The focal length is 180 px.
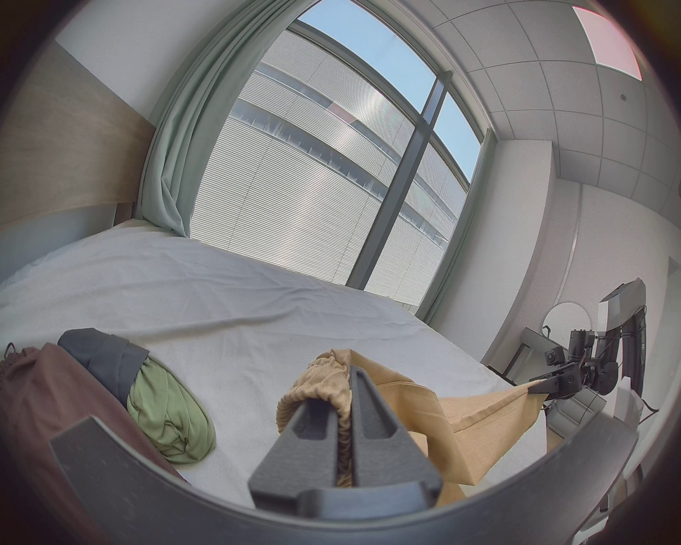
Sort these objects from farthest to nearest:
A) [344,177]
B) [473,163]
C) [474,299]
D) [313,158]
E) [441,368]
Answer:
1. [473,163]
2. [474,299]
3. [344,177]
4. [313,158]
5. [441,368]

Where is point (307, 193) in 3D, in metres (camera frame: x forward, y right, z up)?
(1.143, -0.214, 0.519)

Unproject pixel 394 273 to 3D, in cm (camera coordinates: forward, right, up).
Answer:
(166.7, 50.2, 0.1)

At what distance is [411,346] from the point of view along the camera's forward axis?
757 millimetres

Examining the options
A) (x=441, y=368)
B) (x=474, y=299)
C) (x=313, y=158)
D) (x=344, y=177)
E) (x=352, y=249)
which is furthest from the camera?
(x=474, y=299)

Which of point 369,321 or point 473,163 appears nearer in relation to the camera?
point 369,321

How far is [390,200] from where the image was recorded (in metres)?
1.444

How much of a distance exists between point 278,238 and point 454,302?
1889 mm

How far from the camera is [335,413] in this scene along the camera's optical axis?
0.187 feet

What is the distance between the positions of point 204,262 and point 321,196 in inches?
33.35

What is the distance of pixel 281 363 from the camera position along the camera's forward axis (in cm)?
36.7

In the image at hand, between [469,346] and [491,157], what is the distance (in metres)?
2.377

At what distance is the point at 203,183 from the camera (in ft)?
2.607

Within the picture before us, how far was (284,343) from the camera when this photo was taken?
0.435m

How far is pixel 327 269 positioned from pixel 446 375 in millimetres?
1068

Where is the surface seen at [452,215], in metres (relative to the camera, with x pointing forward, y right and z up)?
(1.885, 1.301, 0.672)

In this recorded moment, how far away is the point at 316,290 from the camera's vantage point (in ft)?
3.254

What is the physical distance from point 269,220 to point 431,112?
1791 millimetres

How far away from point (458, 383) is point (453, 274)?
5.358 feet

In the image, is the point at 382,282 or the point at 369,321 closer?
the point at 369,321

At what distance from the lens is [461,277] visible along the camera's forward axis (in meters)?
1.837

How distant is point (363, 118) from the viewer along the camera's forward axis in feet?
3.719

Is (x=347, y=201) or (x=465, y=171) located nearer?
(x=347, y=201)
